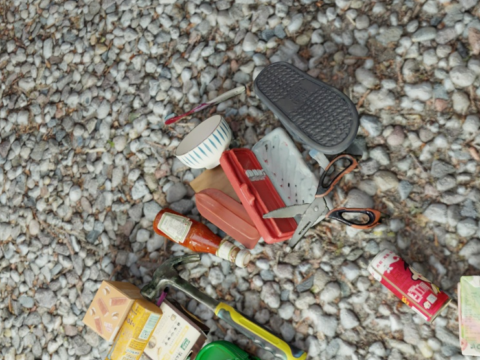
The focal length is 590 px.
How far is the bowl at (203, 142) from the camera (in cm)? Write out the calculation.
Edges: (185, 165), (228, 124)
Real size across the view ≈ 11.5 cm
Size in the image = √((228 - 185)² + (165 - 124)²) = 59 px
Distance from the camera = focal length × real size / size in the image = 590 × 11.5 / 59 = 115.0 cm
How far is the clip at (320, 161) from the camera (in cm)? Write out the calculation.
Edges: (310, 149), (327, 168)
Real size across the view ≈ 4.7 cm
Size in the image = √((327 - 310)² + (168 - 149)²) = 25 px
Distance from the camera = focal length × real size / size in the image = 590 × 4.7 / 25 = 110.9 cm
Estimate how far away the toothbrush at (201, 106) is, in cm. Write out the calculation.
Edges: (164, 123), (245, 87)
Real size across the view ≈ 18.1 cm
Size in the image = √((245 - 164)² + (123 - 87)²) = 89 px
Distance from the camera = focal length × real size / size in the image = 590 × 18.1 / 89 = 120.0 cm
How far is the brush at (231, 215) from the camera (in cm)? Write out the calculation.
Edges: (196, 193), (260, 239)
Real size across the view ≈ 14.6 cm
Size in the image = √((260 - 196)² + (239 - 193)²) = 79 px
Distance from the camera = focal length × real size / size in the image = 590 × 14.6 / 79 = 109.0 cm
